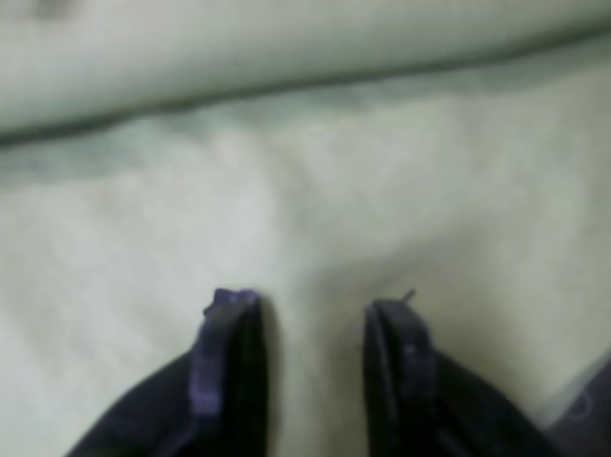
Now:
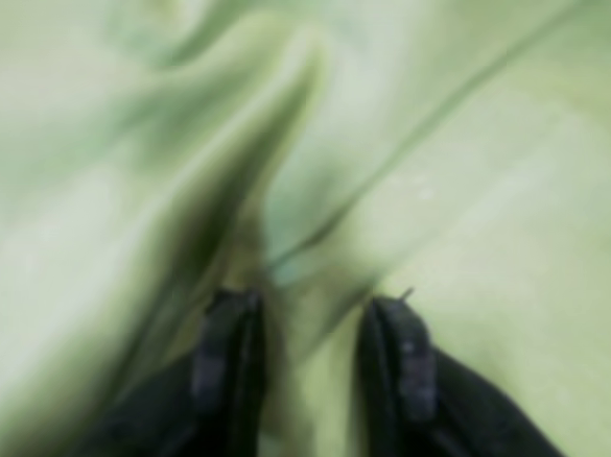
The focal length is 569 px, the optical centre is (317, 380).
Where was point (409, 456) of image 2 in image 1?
on the gripper
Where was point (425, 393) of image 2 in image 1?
on the gripper
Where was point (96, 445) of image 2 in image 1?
on the gripper
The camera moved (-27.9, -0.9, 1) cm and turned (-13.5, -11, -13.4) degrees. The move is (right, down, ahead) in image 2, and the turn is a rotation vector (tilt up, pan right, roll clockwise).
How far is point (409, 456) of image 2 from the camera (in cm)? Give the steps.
Same point in image 1: it moves with the camera, so can't triangulate
Depth by eye ~ 8.6 cm
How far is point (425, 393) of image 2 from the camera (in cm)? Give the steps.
Same point in image 1: it moves with the camera, so can't triangulate
Depth by eye ~ 8.3 cm
